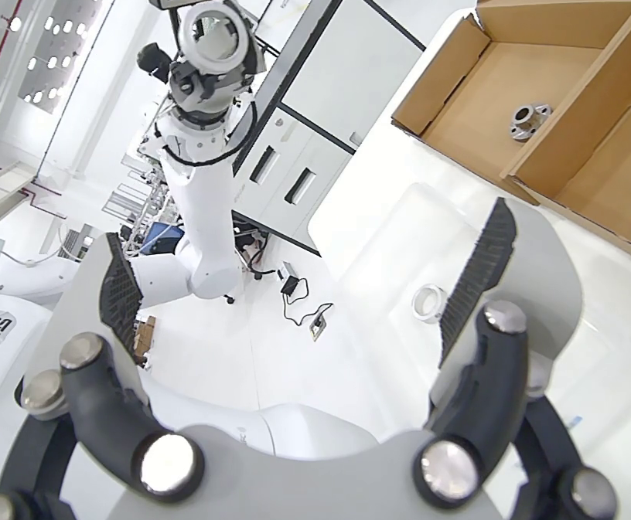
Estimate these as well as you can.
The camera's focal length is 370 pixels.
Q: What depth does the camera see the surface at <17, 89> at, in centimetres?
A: 442.6 centimetres from the camera.
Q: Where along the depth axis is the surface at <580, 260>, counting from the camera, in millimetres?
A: I'd say 357 millimetres.
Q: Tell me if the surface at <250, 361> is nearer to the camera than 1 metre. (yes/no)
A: no
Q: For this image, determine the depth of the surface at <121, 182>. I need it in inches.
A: I'd estimate 202.8 inches.
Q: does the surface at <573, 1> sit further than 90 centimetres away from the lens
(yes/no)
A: no
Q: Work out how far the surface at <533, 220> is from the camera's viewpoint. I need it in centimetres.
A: 8.9 centimetres or so.
